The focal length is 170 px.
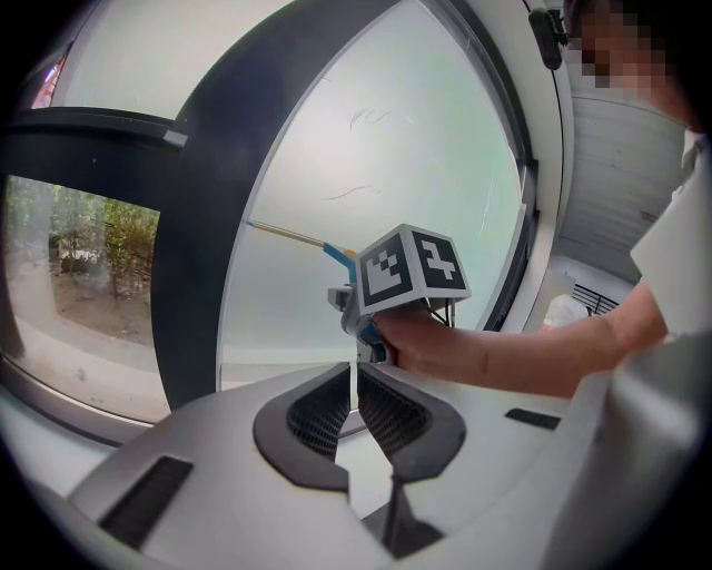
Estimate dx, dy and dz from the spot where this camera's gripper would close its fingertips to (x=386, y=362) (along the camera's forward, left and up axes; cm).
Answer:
(6.2, -2.9, -3.5)

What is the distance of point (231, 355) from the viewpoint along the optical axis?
27.7 cm

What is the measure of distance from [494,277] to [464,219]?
2.720 ft

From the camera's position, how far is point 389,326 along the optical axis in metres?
0.166

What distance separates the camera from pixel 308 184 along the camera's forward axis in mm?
255

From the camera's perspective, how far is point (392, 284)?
0.438ft

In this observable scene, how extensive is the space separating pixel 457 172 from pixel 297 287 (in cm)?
59.3

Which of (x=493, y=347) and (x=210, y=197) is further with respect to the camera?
(x=210, y=197)

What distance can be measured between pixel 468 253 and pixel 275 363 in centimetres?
80.6

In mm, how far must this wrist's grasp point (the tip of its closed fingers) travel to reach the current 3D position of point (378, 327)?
68

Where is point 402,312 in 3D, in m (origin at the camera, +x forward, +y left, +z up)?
(0.169, -0.051, -0.032)

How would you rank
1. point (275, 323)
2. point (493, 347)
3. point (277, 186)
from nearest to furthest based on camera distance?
1. point (493, 347)
2. point (277, 186)
3. point (275, 323)

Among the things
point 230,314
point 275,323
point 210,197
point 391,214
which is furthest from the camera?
point 391,214

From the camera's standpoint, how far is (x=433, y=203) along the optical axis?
42.2 centimetres

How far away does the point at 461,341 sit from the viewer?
13.6 centimetres

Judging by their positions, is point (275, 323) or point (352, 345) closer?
point (275, 323)

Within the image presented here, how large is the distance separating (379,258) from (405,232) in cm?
3.2

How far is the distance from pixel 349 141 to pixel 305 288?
0.958 ft

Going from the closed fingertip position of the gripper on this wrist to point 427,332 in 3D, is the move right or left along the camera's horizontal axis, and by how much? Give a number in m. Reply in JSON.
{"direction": "right", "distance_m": 0.063}

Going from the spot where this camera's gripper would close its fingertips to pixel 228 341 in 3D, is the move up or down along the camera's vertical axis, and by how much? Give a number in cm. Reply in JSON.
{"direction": "down", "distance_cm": 6.0}

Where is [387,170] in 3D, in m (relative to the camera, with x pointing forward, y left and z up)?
(0.318, -0.074, 0.237)

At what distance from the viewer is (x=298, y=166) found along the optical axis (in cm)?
23.6

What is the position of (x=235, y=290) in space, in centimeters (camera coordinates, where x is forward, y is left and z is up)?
(25.2, 19.9, -1.4)

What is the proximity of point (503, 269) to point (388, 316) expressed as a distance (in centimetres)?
151.6

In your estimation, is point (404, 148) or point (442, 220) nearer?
point (404, 148)

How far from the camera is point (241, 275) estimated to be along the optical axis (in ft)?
0.823

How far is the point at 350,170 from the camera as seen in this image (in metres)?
0.281
